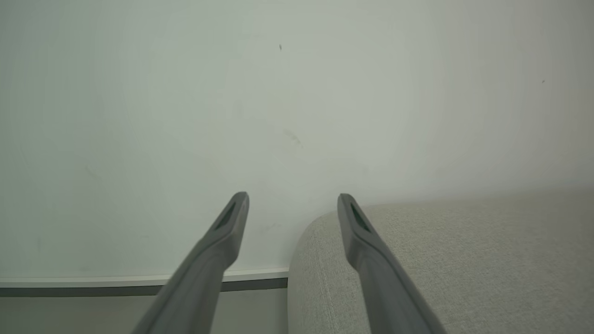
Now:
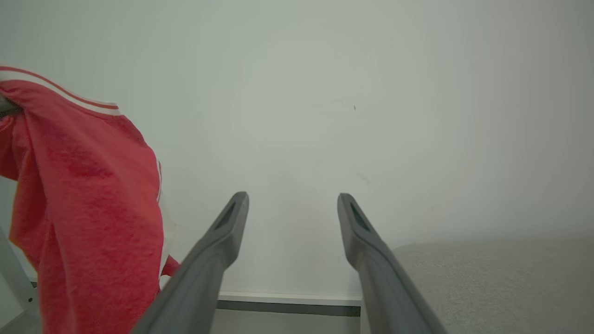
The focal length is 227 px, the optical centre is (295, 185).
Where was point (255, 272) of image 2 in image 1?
[170, 250]
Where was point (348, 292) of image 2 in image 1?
[280, 263]
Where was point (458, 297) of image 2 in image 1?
hidden
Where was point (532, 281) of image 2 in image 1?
[461, 243]
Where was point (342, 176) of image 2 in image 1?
[267, 132]
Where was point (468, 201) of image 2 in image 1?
[399, 163]
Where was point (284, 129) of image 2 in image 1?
[189, 67]
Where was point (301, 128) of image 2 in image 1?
[213, 68]
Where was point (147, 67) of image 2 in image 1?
out of view
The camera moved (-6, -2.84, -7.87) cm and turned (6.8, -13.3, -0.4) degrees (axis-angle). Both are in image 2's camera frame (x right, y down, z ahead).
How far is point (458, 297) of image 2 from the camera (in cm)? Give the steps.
Same point in image 1: hidden, so can't triangulate
Depth by eye ≈ 30.0 cm
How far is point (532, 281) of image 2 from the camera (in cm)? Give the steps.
Same point in image 1: (461, 243)
Lens distortion: too large to triangulate
Depth by eye ≈ 29.0 cm
